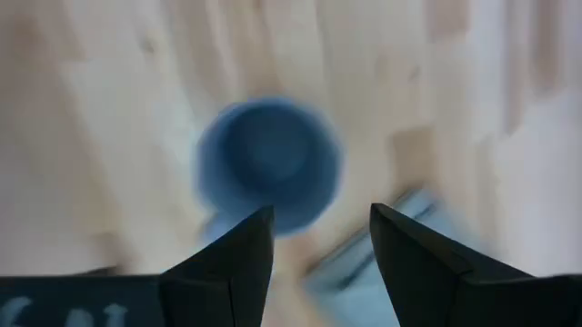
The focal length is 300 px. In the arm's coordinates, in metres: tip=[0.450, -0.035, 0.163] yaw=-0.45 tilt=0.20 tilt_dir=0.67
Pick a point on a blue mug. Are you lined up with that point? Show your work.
Blue mug: at (269, 153)
Spot straight below the gripper: (291, 161)
Gap right in the picture ≈ -0.019 m
Gap up in the picture ≈ 0.007 m
Picture right, in the arm's axes = (cos(yaw), sin(yaw)) = (cos(-0.45), sin(-0.45)) = (0.900, -0.435)
Picture up, in the arm's axes = (-sin(yaw), cos(yaw)) = (0.435, 0.900)
Move = gap right × picture right + gap up × picture up = -0.019 × (0.900, -0.435) + 0.007 × (0.435, 0.900) = (-0.014, 0.015) m
New position = tip + move = (0.450, -0.035) + (-0.014, 0.015) = (0.436, -0.020) m
Length of the move = √((-0.014)² + 0.015²) = 0.021 m
Lined up (within 0.02 m)? 0.021 ≥ 0.02, so no
